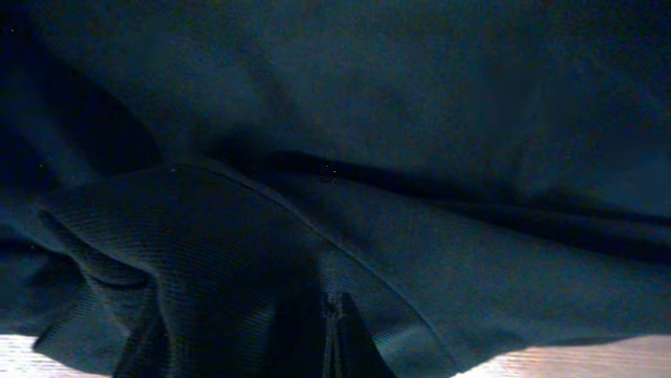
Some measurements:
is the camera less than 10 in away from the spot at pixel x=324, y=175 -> yes
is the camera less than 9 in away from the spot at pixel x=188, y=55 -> yes
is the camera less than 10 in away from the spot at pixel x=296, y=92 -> yes
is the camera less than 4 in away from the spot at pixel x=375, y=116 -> no
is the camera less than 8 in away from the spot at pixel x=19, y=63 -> yes
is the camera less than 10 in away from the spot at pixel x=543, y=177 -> yes
